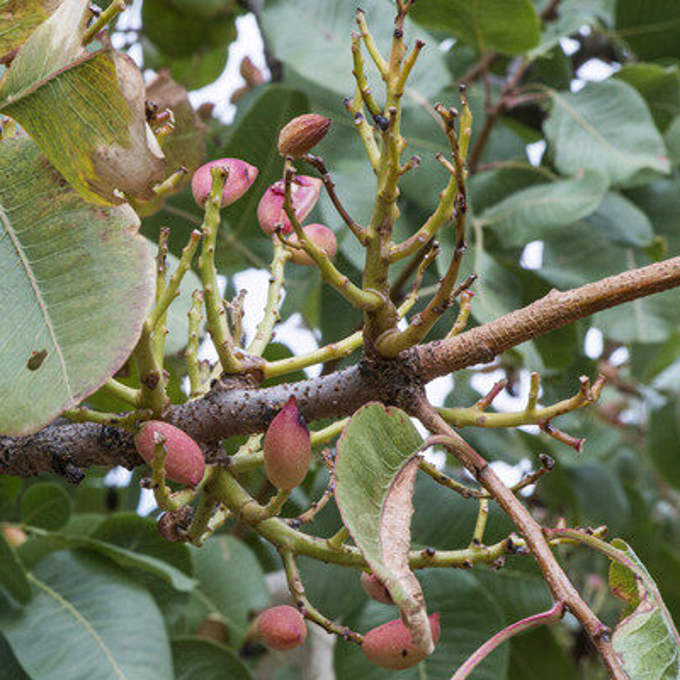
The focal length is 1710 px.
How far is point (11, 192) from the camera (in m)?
0.373
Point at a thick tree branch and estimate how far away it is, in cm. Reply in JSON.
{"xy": [116, 442], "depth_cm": 41.2}
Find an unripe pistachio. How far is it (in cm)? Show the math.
Position in the image: (286, 447)
Edge pixels: (284, 488), (293, 396)
Size in pixels = √((293 − 284)² + (488 − 396)²) = 92 px
Physical size ≈ 2.1 cm
Depth = focal length × physical size ÷ size in pixels = 1710 × 2.1 ÷ 92 = 39.0 cm
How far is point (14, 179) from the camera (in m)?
0.374
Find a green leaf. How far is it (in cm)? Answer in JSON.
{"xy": [17, 284], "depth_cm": 36.4}
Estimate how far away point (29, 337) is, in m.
0.356
